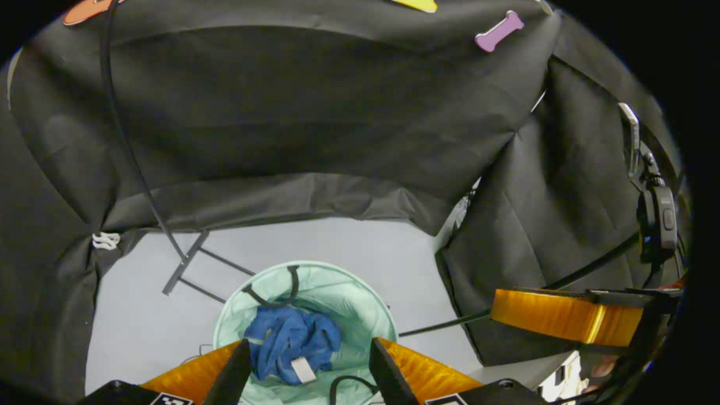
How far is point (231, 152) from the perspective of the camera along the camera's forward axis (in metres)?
0.669

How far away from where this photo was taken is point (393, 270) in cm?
105.4

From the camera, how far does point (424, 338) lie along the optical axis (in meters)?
0.873

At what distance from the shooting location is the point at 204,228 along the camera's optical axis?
87.4 cm

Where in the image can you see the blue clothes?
(290, 334)

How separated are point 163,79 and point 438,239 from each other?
4.364 ft

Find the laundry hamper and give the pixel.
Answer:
[357, 311]

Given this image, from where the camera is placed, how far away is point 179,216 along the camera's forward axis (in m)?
0.808

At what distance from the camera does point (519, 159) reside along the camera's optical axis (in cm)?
81.2

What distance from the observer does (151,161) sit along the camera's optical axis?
55.8 centimetres

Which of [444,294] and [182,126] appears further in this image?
[444,294]

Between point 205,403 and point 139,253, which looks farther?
point 139,253

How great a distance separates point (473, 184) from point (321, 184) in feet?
2.148

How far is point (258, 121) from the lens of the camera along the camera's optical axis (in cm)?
61.4

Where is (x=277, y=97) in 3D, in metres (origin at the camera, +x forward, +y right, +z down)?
(0.571, -0.196, -0.313)

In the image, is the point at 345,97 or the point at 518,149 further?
the point at 518,149

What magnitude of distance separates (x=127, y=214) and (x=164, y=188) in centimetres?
23.8

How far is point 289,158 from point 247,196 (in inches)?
9.86

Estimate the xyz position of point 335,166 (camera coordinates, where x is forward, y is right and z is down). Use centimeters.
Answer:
(87.2, -8.3, -14.5)
